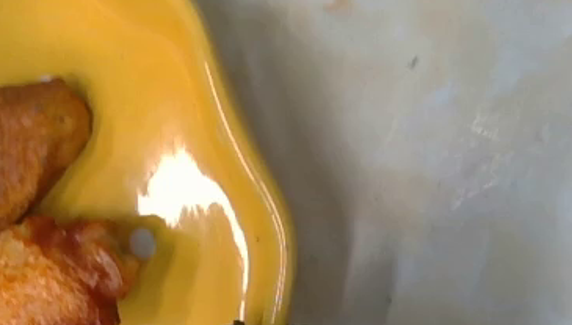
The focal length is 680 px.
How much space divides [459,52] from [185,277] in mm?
79

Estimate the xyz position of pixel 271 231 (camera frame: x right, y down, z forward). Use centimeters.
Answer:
(-0.3, 1.5, 14.1)

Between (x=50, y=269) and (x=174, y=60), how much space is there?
0.055 metres

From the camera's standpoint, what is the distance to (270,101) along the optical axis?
15.8 centimetres

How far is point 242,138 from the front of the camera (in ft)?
0.473

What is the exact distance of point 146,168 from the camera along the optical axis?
0.164 meters

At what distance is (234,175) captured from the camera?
151 millimetres

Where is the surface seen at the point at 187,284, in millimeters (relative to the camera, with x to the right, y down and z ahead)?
(-24, 29, 160)

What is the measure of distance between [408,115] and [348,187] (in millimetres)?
20

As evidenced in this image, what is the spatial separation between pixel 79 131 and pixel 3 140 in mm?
18

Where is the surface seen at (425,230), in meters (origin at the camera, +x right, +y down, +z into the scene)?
(0.030, 0.014, 0.144)

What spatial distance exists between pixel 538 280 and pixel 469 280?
14 millimetres

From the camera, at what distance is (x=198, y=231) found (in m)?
0.159

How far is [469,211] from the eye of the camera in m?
0.140

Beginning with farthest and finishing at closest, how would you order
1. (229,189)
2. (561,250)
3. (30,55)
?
(30,55) → (229,189) → (561,250)

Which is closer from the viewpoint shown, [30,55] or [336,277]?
[336,277]

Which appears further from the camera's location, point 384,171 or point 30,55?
point 30,55

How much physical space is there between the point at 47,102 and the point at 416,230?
3.57 inches

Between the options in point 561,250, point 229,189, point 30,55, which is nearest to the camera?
point 561,250

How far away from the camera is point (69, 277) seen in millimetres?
149

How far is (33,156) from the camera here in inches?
6.39

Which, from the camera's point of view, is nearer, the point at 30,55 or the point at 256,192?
the point at 256,192

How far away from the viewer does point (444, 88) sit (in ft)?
0.467
